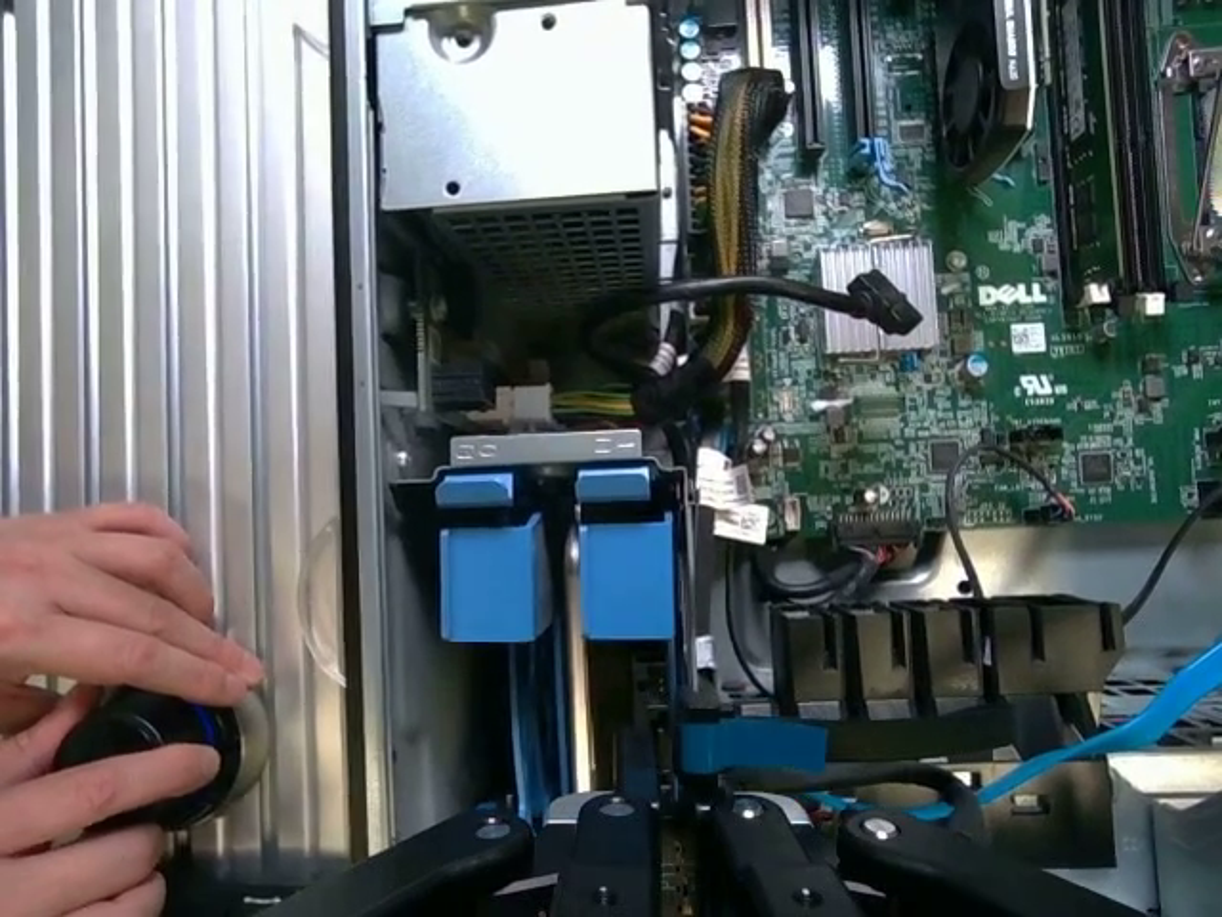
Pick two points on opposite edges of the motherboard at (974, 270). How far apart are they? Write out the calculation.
Actual size: about 17.3 cm
Edges: (770, 270), (1209, 270)
Apparent size = 1209 - 770 = 439 px
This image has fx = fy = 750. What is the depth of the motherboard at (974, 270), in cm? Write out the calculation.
Depth = focal length * actual size / apparent size = 750 * 17.3 / 439 = 29.6 cm
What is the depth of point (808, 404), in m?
0.31
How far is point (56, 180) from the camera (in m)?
0.36
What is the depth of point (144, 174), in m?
0.36
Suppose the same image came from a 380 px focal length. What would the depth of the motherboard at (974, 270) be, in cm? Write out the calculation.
Depth = focal length * actual size / apparent size = 380 * 17.3 / 439 = 15.0 cm
